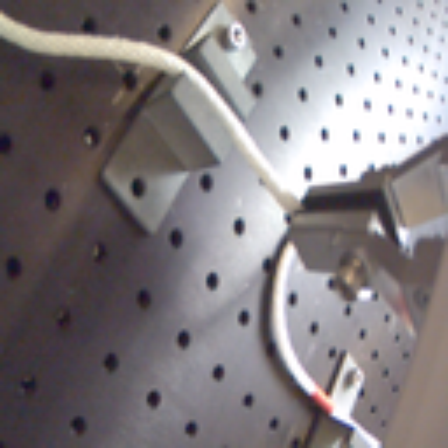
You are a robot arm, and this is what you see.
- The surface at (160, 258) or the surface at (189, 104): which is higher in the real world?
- the surface at (189, 104)
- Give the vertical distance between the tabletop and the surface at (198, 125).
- about 2.9 cm
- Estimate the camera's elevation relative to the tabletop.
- about 14.6 cm
